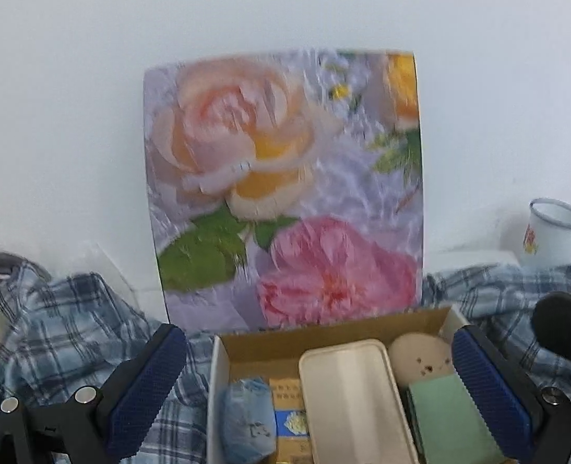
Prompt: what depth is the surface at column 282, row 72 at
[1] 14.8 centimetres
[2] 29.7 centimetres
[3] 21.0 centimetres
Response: [2] 29.7 centimetres

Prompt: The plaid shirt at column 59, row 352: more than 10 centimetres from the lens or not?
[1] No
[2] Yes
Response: [2] Yes

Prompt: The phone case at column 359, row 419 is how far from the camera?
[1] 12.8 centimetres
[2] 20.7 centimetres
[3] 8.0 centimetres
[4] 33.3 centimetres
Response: [2] 20.7 centimetres

